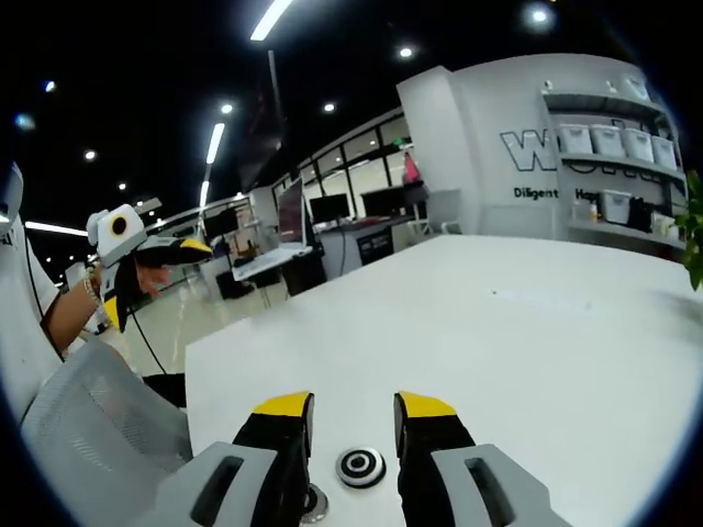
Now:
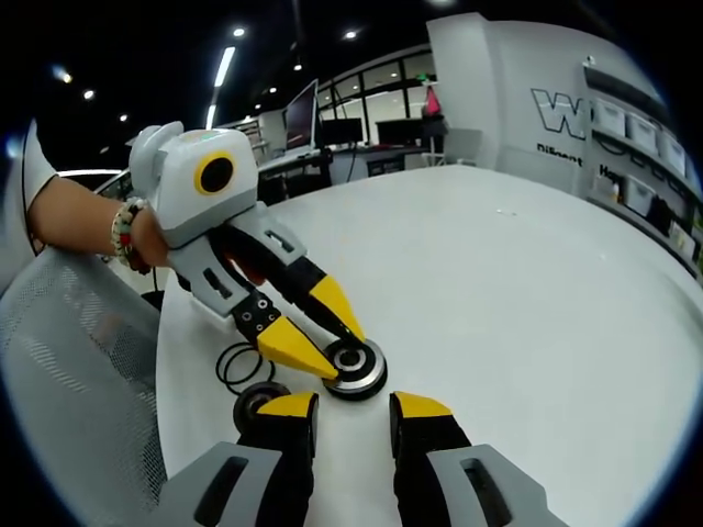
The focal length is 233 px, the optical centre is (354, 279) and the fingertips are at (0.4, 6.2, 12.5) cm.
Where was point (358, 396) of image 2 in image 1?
[364, 485]
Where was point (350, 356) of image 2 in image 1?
[358, 460]
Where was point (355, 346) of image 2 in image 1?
[361, 453]
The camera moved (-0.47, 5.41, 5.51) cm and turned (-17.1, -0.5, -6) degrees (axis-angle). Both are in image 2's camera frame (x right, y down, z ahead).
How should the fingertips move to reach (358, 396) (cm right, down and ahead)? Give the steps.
Same point in image 1: (364, 485)
Lens distortion: too large to triangulate
Depth by eye ≈ 12.8 cm
Right of the camera ≈ 0.2 cm
Down from the camera ≈ 7.0 cm
From the fingertips = (right, down, depth) - fingertips = (0.2, 7.0, 12.8) - (0.4, 6.2, 12.5) = (-0.2, 0.8, 0.3) cm
If I closed now, would that point be between the fingertips? yes
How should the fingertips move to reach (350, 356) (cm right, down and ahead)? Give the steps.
Same point in image 1: (358, 460)
Lens distortion: too large to triangulate
Depth by eye ≈ 14.0 cm
Right of the camera ≈ -0.2 cm
Down from the camera ≈ 4.8 cm
From the fingertips = (right, down, depth) - fingertips = (-0.2, 4.8, 14.0) - (0.4, 6.2, 12.5) = (-0.6, -1.4, 1.5) cm
If I closed now, would that point be between the fingertips? maybe
